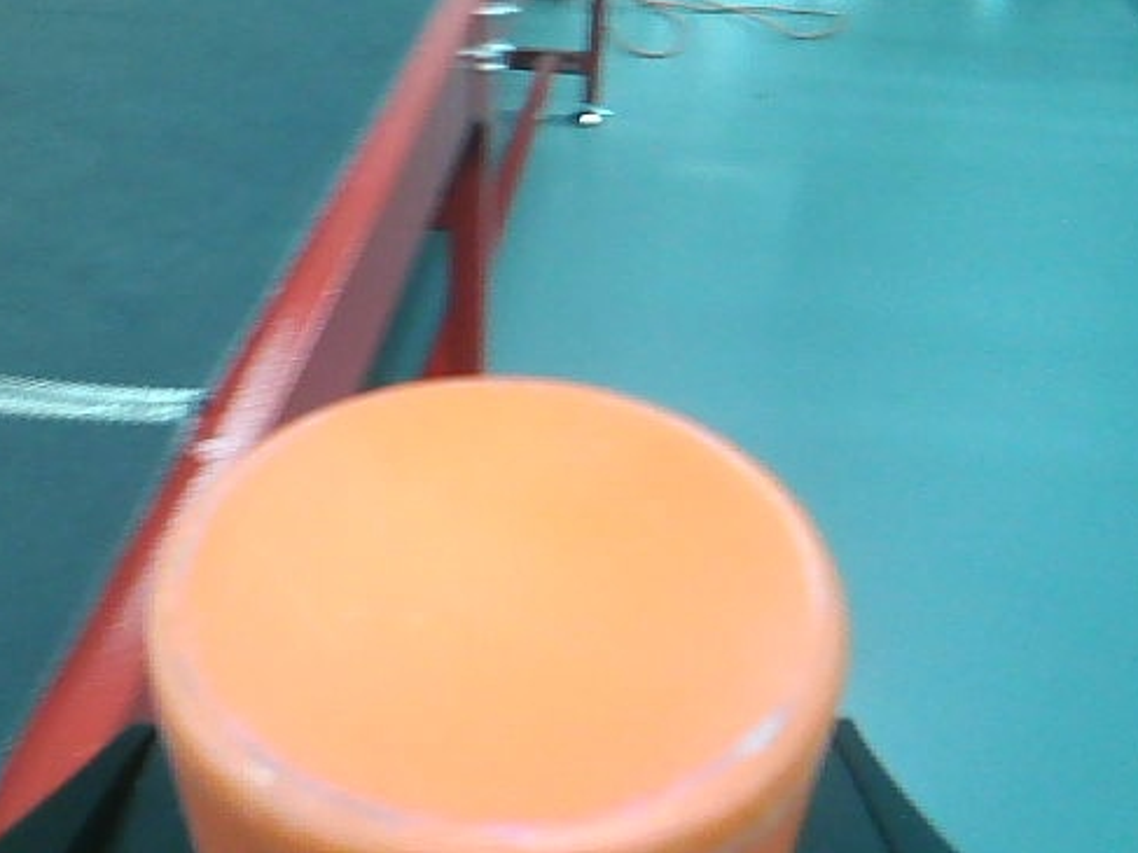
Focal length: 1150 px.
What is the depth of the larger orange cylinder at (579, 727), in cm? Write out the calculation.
Physical span: about 4.4 cm
Edges: (160, 727), (830, 727)
Apparent span = 830 - 160 = 670 px
Distance from the camera = focal length * physical span / apparent span = 1150 * 4.4 / 670 = 7.6 cm
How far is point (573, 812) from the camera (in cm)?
6.9
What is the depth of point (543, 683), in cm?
7.6
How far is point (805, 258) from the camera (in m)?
2.146
